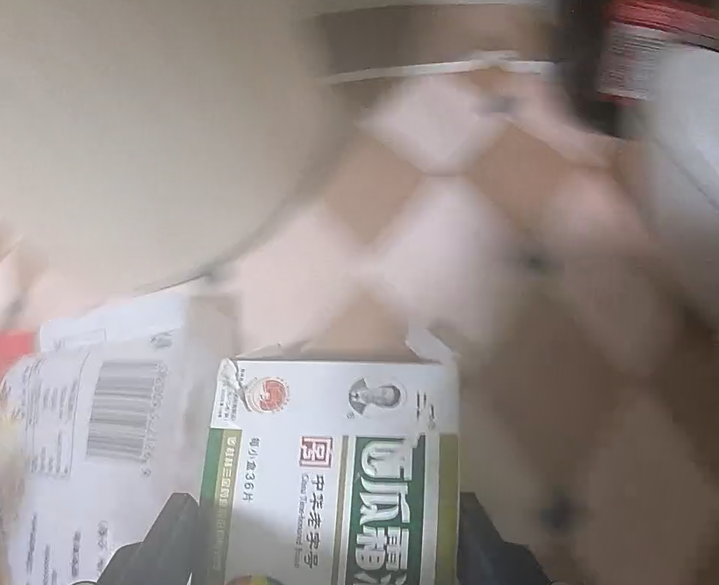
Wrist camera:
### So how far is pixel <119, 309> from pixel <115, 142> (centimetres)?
around 8.2 cm

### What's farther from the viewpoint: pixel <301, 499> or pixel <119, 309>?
pixel <119, 309>

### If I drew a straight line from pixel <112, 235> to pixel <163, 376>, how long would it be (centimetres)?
around 6.6 cm

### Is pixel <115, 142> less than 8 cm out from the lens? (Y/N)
N

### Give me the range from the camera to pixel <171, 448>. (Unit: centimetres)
around 15.2 cm

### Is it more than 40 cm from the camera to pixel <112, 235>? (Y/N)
N

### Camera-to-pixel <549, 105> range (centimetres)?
around 23.2 cm

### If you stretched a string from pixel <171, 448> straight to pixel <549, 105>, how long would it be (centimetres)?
around 25.2 cm

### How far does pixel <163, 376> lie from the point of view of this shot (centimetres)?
around 16.8 cm

